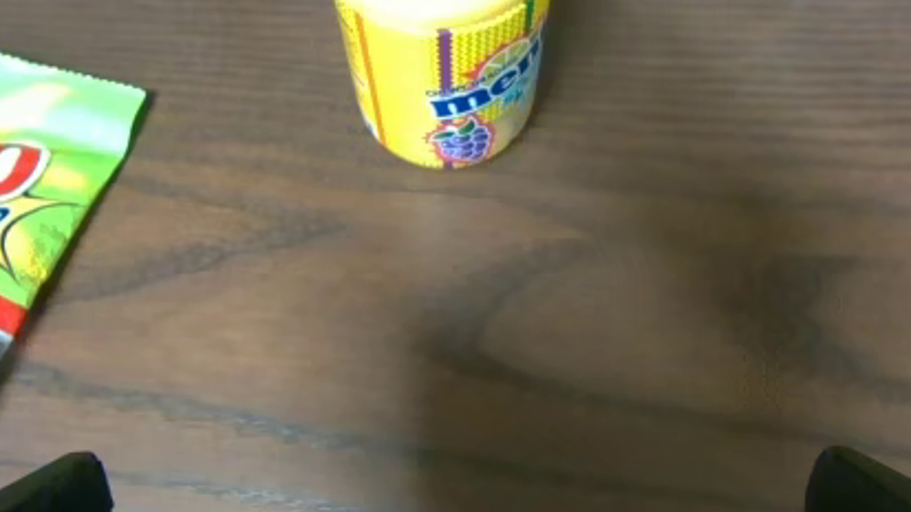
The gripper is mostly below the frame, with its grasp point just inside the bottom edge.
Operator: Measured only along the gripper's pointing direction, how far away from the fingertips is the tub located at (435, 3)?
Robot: 92 millimetres.
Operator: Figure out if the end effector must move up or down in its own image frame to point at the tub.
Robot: Up.
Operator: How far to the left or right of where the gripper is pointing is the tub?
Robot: 3 millimetres to the left.
